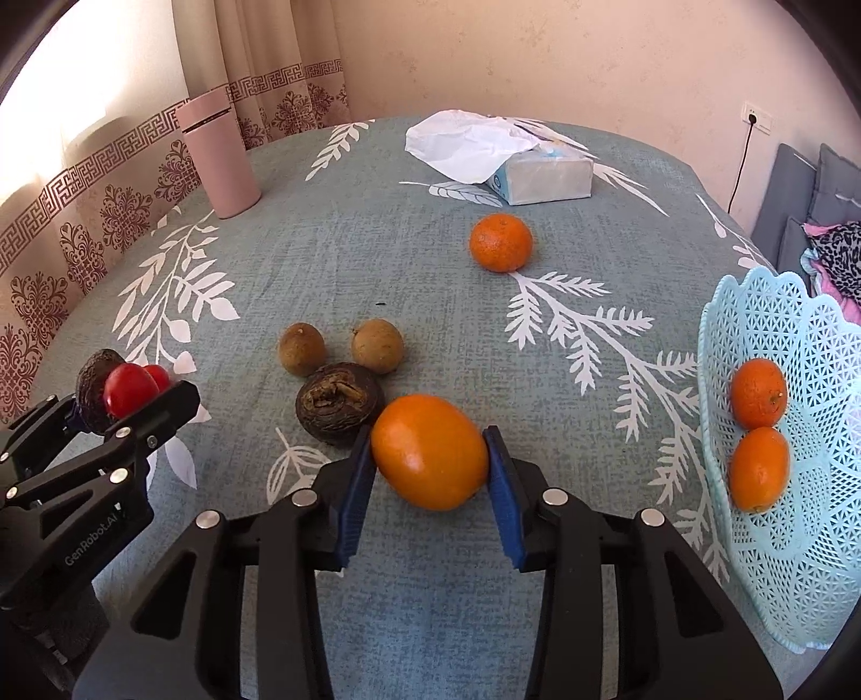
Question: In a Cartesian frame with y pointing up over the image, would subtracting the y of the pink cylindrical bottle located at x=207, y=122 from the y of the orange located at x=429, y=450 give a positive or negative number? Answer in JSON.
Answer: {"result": "negative"}

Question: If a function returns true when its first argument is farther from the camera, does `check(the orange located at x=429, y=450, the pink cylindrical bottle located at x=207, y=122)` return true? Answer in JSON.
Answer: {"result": "no"}

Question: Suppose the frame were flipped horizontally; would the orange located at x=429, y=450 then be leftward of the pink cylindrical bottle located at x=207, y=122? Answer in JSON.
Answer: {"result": "yes"}

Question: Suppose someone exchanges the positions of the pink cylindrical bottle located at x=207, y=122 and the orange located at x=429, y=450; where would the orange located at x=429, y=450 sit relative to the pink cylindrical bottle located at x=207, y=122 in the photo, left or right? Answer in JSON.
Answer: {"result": "left"}

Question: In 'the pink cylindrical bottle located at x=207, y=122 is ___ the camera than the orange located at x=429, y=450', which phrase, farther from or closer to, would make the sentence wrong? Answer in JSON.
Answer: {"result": "closer to"}

